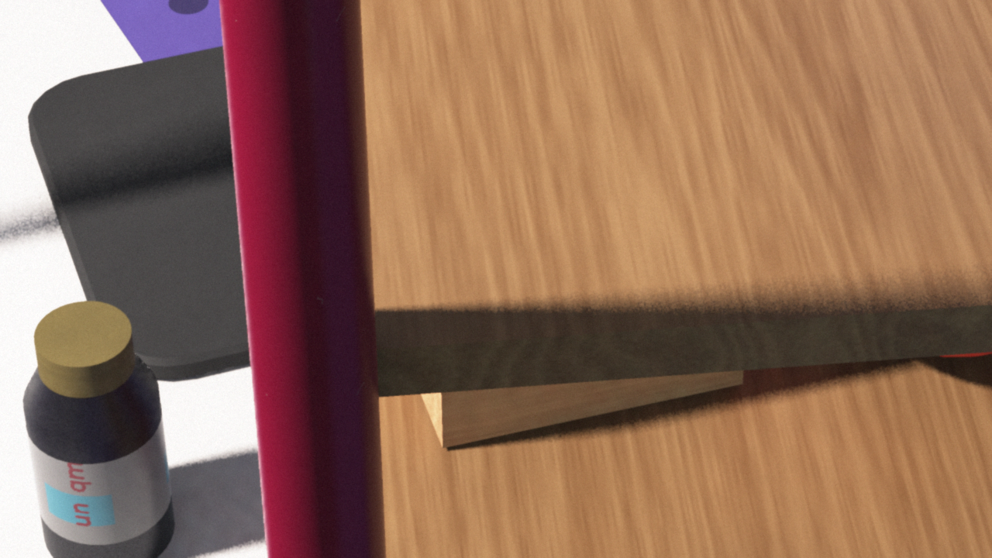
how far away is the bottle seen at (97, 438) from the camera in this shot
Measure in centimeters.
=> 89.9cm
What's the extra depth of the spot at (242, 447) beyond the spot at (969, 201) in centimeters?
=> 46.9cm
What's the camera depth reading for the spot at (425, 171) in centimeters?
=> 52.1cm
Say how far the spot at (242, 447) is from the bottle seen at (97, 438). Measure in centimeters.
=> 9.2cm
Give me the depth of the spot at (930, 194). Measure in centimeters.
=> 51.6cm
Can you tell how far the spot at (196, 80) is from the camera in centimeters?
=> 111.7cm
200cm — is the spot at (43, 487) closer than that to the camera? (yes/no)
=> yes
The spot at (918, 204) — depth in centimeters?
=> 51.4cm
